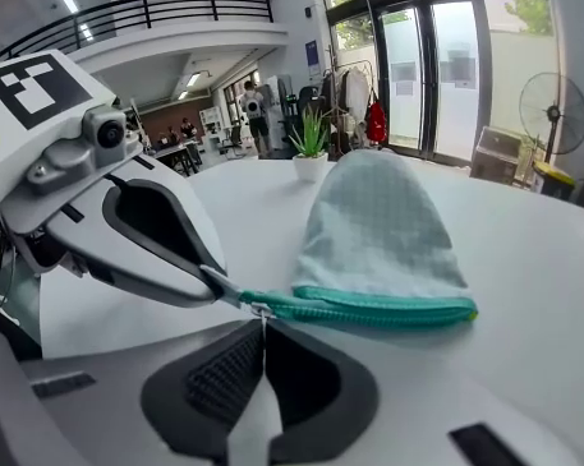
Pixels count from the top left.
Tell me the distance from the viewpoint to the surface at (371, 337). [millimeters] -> 117
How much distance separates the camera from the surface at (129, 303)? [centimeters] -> 14.6
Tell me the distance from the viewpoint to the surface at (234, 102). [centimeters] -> 410.4
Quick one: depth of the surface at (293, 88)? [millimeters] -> 3446
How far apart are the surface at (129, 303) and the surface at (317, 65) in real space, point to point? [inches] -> 162.6
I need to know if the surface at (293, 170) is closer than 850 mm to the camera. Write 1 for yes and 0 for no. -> 1
